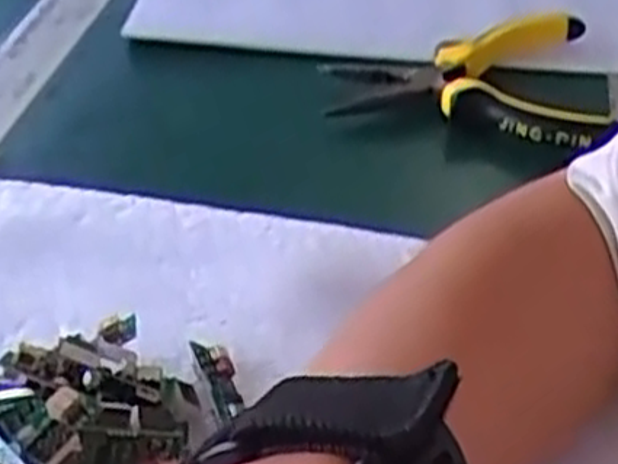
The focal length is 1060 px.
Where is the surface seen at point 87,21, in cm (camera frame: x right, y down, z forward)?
(-12.7, -12.1, 61.7)

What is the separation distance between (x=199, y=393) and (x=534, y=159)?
0.740 feet

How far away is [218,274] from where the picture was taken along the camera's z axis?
40.5 centimetres

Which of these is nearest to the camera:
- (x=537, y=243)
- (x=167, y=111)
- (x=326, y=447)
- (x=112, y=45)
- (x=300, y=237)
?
(x=326, y=447)

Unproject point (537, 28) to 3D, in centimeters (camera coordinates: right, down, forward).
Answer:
(12.2, -10.9, 56.6)

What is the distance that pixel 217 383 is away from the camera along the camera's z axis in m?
0.349

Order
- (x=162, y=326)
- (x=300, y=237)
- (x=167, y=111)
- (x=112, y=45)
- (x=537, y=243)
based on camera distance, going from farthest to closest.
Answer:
(x=112, y=45) > (x=167, y=111) > (x=300, y=237) > (x=162, y=326) > (x=537, y=243)

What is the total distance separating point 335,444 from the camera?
209 millimetres

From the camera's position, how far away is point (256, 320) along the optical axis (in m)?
0.383

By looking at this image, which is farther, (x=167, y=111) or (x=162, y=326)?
(x=167, y=111)

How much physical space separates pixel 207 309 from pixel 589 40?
0.965 ft

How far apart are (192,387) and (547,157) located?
0.757 feet

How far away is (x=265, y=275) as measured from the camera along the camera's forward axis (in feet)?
1.327

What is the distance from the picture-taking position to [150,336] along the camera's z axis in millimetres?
375

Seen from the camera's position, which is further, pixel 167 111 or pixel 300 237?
pixel 167 111

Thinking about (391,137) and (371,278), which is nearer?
(371,278)

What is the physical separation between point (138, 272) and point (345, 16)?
1.085ft

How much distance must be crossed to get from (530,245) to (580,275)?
0.017m

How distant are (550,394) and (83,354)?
13.9 centimetres

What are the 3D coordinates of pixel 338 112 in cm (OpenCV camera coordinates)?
(1.4, -5.8, 51.8)

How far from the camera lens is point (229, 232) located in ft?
1.398

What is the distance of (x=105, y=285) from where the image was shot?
40.2 cm

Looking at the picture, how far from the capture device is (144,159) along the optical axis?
0.521m
